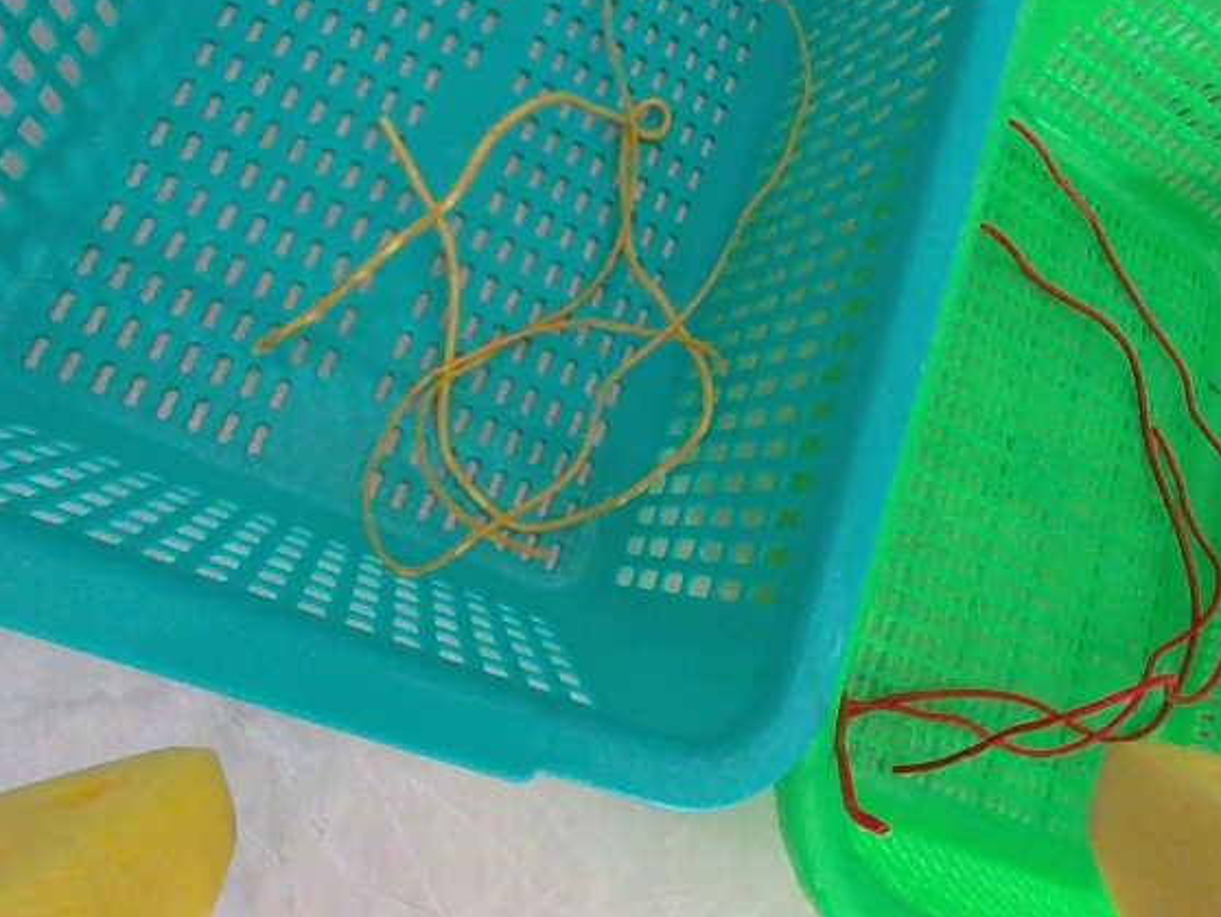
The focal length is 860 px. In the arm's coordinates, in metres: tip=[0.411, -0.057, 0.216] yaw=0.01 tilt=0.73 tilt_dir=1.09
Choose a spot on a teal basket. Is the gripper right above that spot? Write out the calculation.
Teal basket: at (403, 640)
Going straight down, the gripper lands at: (485, 714)
Error right in the picture ≈ -0.015 m
Error up in the picture ≈ 0.015 m
Picture right, in the arm's axes = (cos(yaw), sin(yaw)) = (cos(0.01), sin(0.01)) = (1.000, 0.010)
Picture up, in the arm's axes = (-sin(yaw), cos(yaw)) = (-0.010, 1.000)
Move = error right × picture right + error up × picture up = -0.015 × (1.000, 0.010) + 0.015 × (-0.010, 1.000) = (-0.015, 0.015) m
Target = tip + move = (0.411, -0.057) + (-0.015, 0.015) = (0.396, -0.042) m
Distance to move = √((-0.015)² + 0.015²) = 0.021 m
Lined up (within 0.02 m)? 0.021 ≥ 0.02, so no
